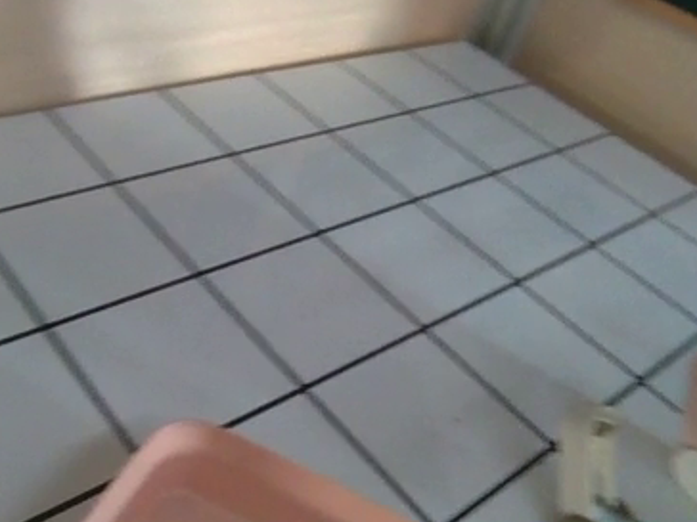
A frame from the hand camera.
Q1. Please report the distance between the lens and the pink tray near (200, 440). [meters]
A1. 0.317 m

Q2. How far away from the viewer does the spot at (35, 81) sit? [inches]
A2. 20.7 in

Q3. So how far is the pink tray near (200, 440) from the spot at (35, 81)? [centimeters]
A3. 33.5 cm

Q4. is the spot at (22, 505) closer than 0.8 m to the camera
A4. yes

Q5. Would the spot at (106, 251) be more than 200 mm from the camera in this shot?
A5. yes

